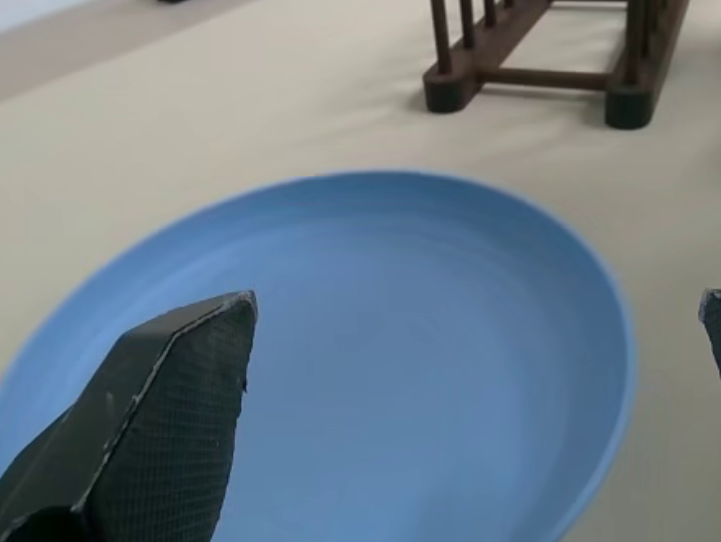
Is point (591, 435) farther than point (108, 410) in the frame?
Yes

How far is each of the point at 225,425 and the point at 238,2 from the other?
605mm

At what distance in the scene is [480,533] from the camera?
0.154 meters

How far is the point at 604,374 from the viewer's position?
0.175 meters

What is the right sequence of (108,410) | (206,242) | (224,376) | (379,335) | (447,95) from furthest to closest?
1. (447,95)
2. (206,242)
3. (379,335)
4. (224,376)
5. (108,410)

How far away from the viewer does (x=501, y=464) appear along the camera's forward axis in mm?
170

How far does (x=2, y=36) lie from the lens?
25.78 inches

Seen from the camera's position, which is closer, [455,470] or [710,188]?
[455,470]

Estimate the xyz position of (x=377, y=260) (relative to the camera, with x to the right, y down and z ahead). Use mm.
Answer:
(7, -4, 255)

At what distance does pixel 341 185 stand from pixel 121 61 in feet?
1.136

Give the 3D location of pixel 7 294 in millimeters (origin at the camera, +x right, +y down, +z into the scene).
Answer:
(-154, 10, 295)

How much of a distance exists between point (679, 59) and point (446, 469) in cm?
30.7

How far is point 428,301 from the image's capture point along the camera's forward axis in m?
0.231

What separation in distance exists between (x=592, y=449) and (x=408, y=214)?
13.0 cm

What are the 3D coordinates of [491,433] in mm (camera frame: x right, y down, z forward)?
(37, 46, 180)

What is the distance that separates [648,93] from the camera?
300 millimetres

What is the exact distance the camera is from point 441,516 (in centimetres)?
16.3

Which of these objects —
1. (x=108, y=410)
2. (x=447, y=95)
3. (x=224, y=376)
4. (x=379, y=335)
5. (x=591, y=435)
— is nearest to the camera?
(x=108, y=410)

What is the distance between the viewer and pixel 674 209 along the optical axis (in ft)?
0.827

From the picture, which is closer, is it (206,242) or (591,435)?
(591,435)

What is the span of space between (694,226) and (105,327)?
0.225 m

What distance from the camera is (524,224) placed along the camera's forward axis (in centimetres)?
23.0

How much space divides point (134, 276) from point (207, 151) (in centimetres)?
13.7
